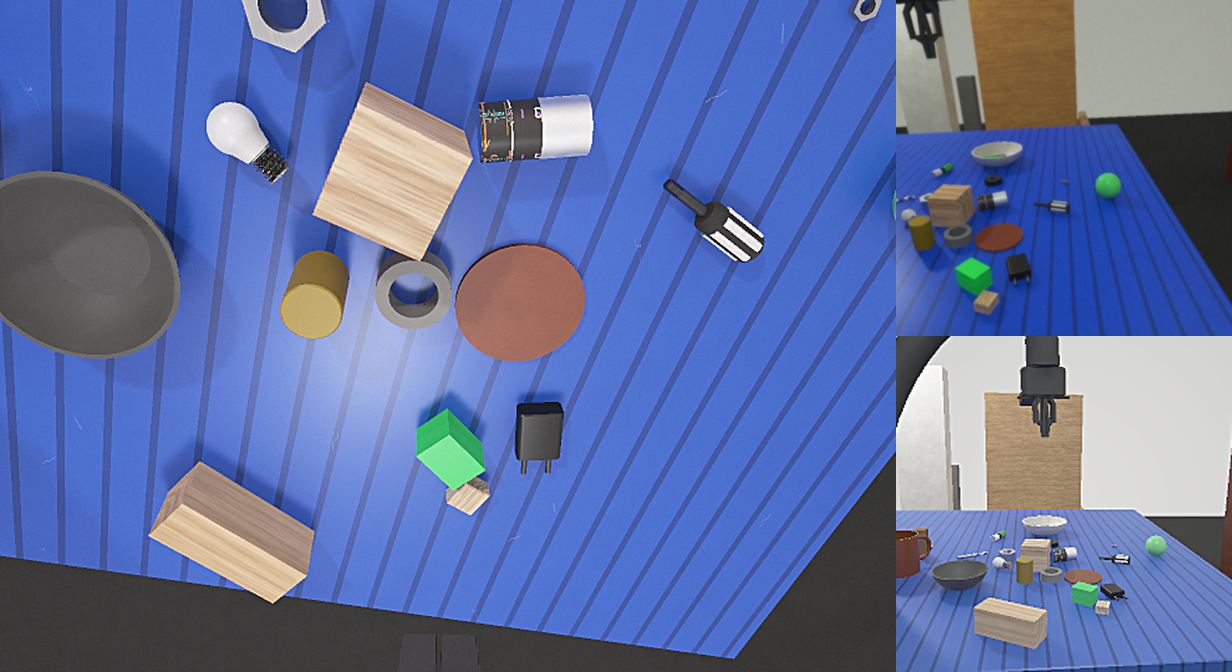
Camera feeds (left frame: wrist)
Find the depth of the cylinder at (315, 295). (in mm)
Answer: Approximately 379 millimeters.
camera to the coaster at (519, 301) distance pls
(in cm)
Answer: 44.1 centimeters or so.
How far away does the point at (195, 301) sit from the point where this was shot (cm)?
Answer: Around 43.3 centimeters.
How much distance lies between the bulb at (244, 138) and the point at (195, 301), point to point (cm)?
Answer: About 12.6 centimeters.
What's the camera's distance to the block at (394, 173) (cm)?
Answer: 33.5 centimeters.
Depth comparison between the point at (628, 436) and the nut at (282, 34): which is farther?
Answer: The point at (628, 436) is further away.
